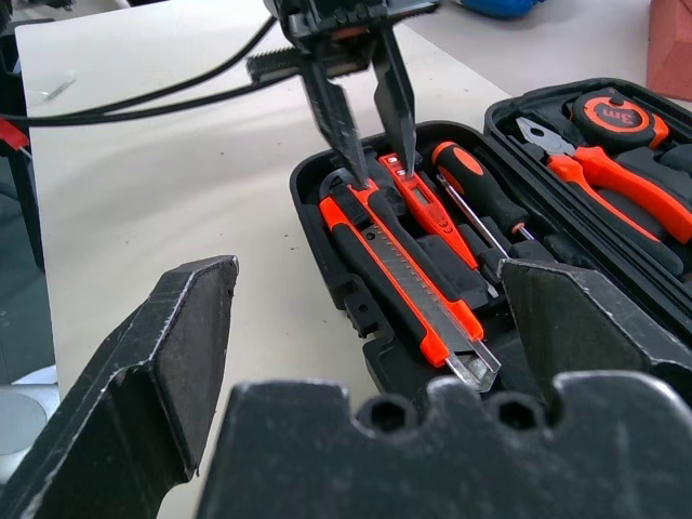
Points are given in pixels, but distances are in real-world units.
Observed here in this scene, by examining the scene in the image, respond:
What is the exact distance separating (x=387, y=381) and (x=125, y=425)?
145 millimetres

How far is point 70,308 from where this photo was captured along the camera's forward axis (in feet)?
0.79

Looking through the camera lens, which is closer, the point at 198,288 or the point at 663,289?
the point at 198,288

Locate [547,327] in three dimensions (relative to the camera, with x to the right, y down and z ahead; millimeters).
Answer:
(39, 14, 83)

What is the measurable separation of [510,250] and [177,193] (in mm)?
223

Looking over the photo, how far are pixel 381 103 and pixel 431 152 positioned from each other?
0.06 m

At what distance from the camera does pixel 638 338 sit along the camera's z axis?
2.39 inches

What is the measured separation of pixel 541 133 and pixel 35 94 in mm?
436

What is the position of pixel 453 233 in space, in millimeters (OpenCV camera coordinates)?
(62, -13, 245)

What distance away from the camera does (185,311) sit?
0.07m

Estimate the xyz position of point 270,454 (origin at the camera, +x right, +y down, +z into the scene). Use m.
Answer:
(-0.007, 0.020, 0.043)

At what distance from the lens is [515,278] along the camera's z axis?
3.86 inches

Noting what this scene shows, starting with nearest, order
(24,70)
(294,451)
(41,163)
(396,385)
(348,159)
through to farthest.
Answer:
(294,451)
(396,385)
(348,159)
(41,163)
(24,70)

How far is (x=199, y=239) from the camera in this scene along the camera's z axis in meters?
0.28

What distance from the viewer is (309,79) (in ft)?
0.75

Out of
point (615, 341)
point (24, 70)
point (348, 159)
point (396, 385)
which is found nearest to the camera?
point (615, 341)

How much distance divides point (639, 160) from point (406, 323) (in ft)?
0.66

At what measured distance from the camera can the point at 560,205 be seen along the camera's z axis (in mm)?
253

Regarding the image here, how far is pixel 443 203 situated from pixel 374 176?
4.7 centimetres

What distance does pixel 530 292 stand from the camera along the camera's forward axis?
9.0 centimetres

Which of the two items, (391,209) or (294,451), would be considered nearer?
(294,451)

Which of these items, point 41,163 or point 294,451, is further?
point 41,163

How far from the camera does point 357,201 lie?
253 millimetres
